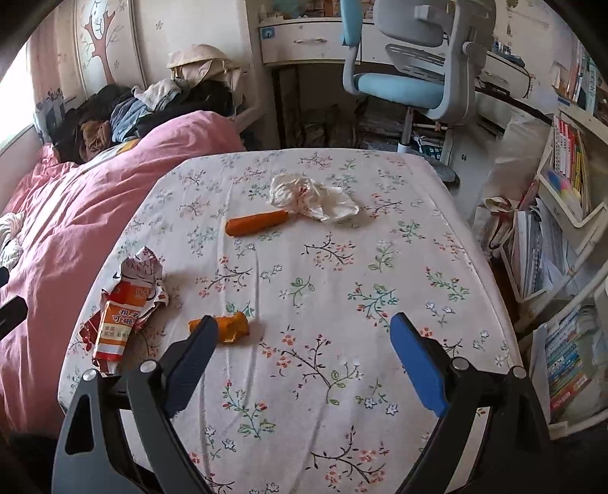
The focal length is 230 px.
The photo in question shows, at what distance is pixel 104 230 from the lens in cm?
28.6

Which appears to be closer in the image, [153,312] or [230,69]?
[153,312]

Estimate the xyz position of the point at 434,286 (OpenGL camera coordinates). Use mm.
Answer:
(127, -31, -203)

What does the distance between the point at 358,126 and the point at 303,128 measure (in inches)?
12.04

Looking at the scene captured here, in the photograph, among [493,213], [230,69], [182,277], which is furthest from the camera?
[230,69]

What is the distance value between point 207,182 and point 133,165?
0.216 metres

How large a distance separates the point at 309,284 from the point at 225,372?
109 mm

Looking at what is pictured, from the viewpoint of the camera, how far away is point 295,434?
0.129 m

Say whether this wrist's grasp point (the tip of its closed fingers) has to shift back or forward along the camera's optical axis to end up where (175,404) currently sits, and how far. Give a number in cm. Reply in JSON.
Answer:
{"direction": "back", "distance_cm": 6.8}

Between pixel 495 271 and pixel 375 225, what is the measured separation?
772mm

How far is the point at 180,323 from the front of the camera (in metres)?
0.193

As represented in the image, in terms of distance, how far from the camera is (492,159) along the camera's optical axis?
505 millimetres

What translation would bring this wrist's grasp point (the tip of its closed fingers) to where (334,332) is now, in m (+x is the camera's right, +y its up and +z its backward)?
(0.024, -0.027, -0.055)

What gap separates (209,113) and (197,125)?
76 millimetres

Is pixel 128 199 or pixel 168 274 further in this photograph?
pixel 128 199

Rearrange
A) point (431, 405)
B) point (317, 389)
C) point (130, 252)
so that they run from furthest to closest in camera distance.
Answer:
point (130, 252), point (317, 389), point (431, 405)

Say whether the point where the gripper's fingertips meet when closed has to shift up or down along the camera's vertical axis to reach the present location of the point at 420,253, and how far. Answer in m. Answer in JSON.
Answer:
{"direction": "up", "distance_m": 0.038}

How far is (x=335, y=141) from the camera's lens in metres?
1.164

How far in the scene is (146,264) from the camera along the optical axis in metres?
0.203

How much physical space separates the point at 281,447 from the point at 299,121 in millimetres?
1371

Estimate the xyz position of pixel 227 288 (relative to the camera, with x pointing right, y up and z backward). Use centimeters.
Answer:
(-7.5, -3.3, -21.9)

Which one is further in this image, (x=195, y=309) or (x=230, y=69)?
(x=230, y=69)

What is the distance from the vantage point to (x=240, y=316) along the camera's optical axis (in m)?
0.184

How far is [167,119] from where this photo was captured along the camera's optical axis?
561 mm

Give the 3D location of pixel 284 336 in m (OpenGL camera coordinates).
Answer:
(-0.016, -0.067, -0.184)

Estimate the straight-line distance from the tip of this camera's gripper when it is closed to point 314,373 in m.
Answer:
0.063

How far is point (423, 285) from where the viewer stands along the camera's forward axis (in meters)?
0.204
